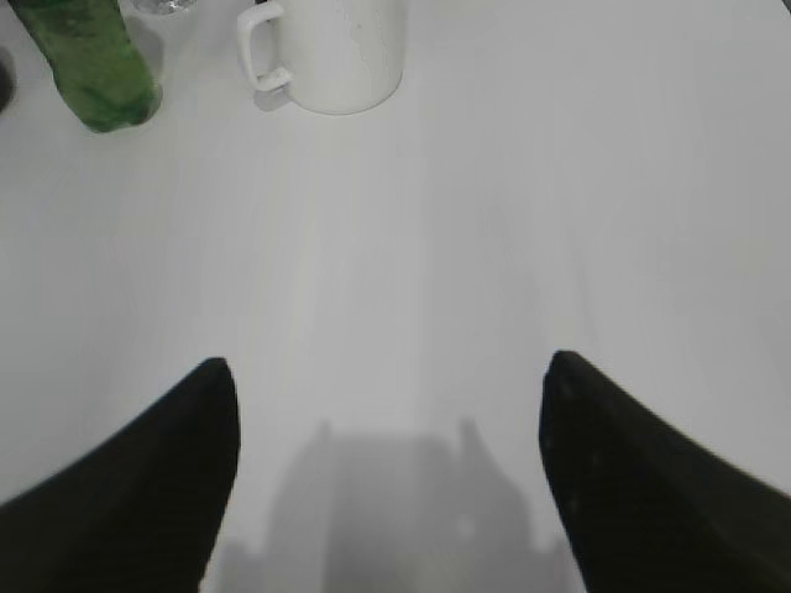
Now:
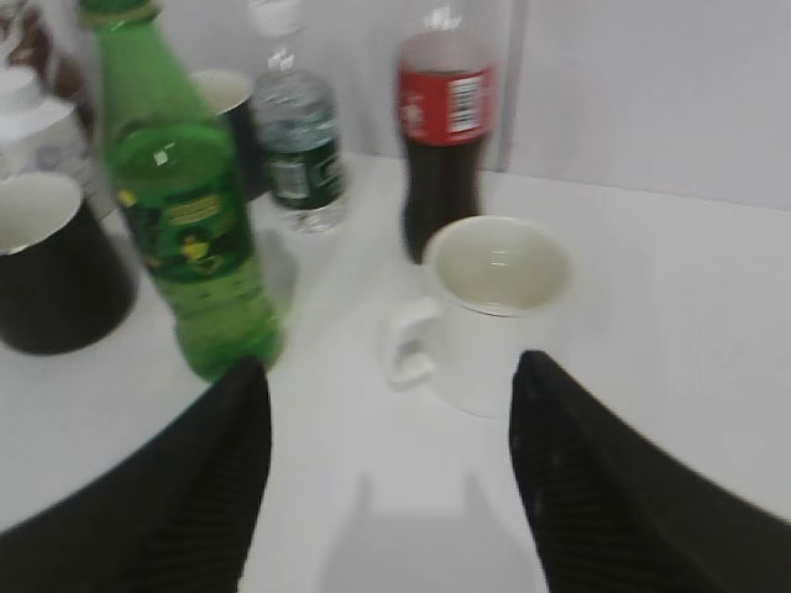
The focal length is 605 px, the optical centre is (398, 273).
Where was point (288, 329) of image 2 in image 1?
[162, 84]
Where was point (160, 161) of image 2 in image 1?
out of view
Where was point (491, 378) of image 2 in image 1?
[337, 66]
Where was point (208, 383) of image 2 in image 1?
[100, 132]
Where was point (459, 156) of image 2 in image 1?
out of view
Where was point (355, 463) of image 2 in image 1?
[241, 160]
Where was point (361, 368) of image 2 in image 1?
[234, 100]
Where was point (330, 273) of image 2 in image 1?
[193, 41]
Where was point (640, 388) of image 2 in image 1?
[465, 72]
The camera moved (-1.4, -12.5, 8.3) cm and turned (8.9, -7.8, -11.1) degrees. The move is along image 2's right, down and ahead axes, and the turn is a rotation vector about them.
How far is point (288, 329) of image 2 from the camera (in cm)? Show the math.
Same point in image 1: (162, 84)
Lens distortion: small
With the camera's turn undone = (162, 84) rotated by (-8.9, 7.8, 11.1) degrees = (288, 157)
Parallax in y = 157 - 329 = -172 px
Pixels from centre = 157 - 273 = -116 px
Depth = (focal length * move down - pixels from centre * move ahead) / parallax = (605 * (-12.5) - (-116) * 8.3) / (-172) = (-7562.5 - (-962.8)) / (-172) = -6599.7 / (-172) = 38.4 cm
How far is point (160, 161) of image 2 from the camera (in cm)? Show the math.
Same point in image 1: out of view, so can't triangulate
Estimated depth ~ 26.1 cm
